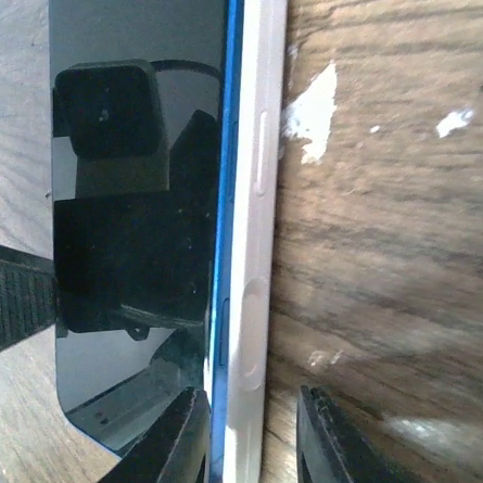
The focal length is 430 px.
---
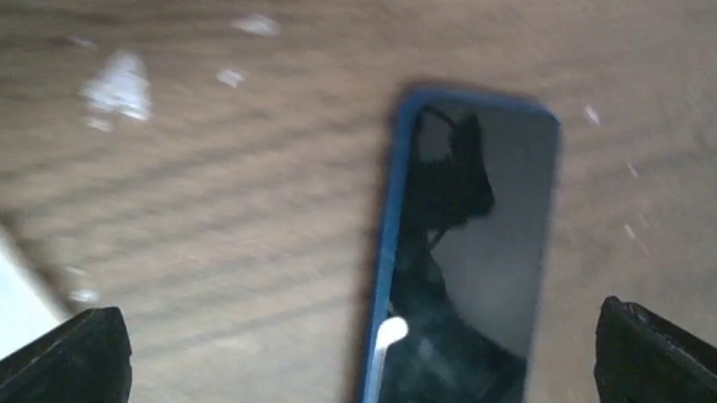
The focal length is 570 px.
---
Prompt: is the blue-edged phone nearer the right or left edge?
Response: right

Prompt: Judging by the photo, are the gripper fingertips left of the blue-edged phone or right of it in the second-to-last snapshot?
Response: right

